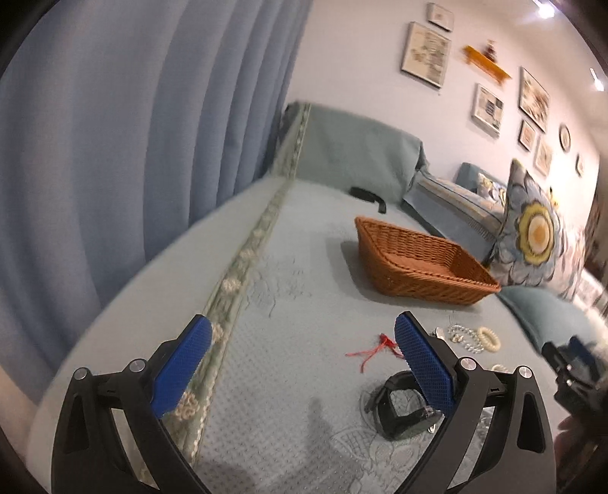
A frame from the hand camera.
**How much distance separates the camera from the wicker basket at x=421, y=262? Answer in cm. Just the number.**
46.7

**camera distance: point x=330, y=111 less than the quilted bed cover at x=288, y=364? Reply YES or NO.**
NO

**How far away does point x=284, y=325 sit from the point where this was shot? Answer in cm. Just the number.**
25.0

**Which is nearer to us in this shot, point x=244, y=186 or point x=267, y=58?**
point x=267, y=58

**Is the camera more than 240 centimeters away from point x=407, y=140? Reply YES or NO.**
NO

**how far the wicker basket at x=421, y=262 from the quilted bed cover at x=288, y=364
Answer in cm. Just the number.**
39.0

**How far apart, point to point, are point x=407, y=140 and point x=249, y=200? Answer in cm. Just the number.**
104.3

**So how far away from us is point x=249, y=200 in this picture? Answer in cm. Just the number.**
66.6

